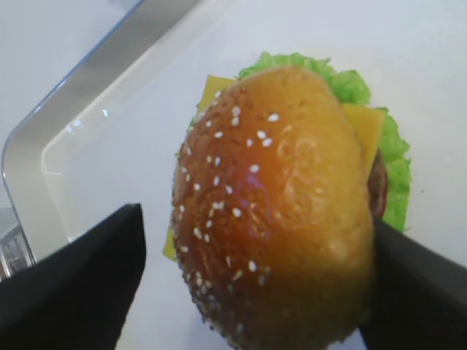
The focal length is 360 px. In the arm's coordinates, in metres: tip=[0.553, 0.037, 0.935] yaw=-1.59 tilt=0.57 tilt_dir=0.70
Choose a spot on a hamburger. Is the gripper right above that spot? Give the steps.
Hamburger: at (281, 185)
Where the gripper would land: (237, 240)
Error right in the picture ≈ 0.025 m
Error up in the picture ≈ 0.019 m
Picture right, in the arm's axes = (cos(yaw), sin(yaw)) = (cos(-1.59), sin(-1.59)) = (-0.019, -1.000)
Picture up, in the arm's axes = (-sin(yaw), cos(yaw)) = (1.000, -0.019)
Move = error right · picture right + error up · picture up = 0.025 · (-0.019, -1.000) + 0.019 · (1.000, -0.019) = (0.019, -0.025) m
Goal = tip + move = (0.553, 0.037) + (0.019, -0.025) = (0.572, 0.012) m
Length of the move = √(0.019² + (-0.025)²) = 0.031 m
Lined up (within 0.02 m)? 0.031 ≥ 0.02, so no
